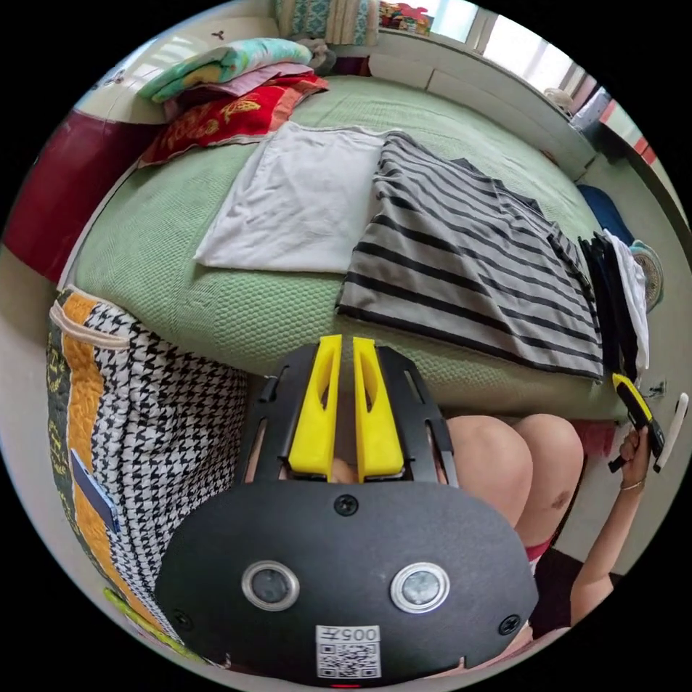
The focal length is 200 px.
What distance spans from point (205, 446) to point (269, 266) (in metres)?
0.440

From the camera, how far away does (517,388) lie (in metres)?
0.250

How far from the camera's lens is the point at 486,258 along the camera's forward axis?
10.91 inches

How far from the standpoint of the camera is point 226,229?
239 millimetres

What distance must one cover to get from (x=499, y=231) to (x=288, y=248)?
385mm

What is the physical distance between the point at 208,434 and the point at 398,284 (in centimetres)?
52.6

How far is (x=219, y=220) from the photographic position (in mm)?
245

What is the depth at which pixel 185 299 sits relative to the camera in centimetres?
23.6

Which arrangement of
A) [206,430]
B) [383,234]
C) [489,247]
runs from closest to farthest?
[383,234] → [489,247] → [206,430]

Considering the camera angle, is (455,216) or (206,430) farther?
(206,430)

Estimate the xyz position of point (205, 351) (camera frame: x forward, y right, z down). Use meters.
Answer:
(0.266, -0.212, 0.008)

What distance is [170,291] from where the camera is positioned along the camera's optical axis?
0.761 ft

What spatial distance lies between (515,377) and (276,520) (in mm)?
353

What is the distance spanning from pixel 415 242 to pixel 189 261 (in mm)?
327

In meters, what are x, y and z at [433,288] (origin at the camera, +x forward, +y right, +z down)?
(0.246, 0.114, -0.075)

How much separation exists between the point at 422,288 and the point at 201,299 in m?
0.299

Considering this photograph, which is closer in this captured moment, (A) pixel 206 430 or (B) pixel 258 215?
(B) pixel 258 215

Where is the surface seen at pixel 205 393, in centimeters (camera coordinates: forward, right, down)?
(40.6, -33.0, 11.0)

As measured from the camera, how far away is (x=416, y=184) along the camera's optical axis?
257 millimetres

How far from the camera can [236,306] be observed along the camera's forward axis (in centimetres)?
24.6

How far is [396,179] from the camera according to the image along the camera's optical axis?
0.794 ft

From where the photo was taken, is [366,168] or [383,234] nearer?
[383,234]

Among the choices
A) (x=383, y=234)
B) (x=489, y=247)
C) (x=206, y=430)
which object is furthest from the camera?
(x=206, y=430)
